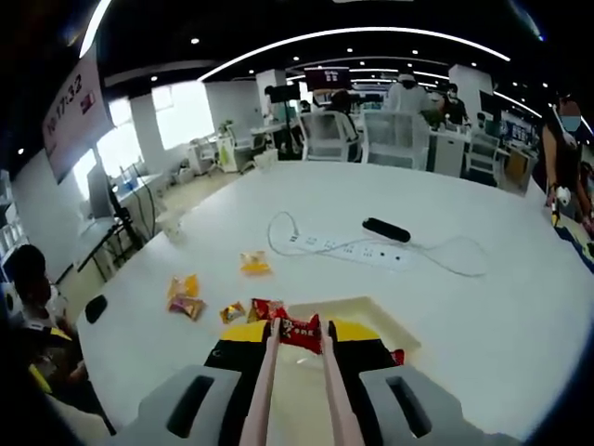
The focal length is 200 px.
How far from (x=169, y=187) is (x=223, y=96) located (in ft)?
10.333

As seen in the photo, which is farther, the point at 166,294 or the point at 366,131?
the point at 366,131

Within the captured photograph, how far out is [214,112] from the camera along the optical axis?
178.05 inches

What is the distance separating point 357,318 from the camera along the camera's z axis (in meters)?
0.261

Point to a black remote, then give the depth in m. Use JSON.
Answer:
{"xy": [385, 229], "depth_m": 0.415}

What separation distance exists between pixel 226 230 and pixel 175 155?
4828mm

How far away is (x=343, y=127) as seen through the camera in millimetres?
1591

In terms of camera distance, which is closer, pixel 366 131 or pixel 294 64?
pixel 366 131

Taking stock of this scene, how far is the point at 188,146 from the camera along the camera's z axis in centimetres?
384.8

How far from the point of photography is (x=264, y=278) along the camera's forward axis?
366 mm

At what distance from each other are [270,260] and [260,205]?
268 millimetres

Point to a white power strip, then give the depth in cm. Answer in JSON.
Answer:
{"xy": [348, 248], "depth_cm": 40.3}

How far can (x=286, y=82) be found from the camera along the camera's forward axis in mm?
5182

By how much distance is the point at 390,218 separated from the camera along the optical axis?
0.469 m

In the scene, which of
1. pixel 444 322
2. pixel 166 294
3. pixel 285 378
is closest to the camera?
pixel 285 378

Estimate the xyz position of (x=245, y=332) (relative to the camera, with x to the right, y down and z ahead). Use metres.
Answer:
(-0.028, 0.052, 0.088)

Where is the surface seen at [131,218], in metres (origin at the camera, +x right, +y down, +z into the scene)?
(-1.881, -0.124, 1.584)

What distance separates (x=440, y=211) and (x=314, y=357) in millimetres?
510

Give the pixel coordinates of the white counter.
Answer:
[483,307]

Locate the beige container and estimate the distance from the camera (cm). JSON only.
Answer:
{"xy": [371, 321], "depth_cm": 25.0}

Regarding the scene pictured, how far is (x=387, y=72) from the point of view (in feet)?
13.317
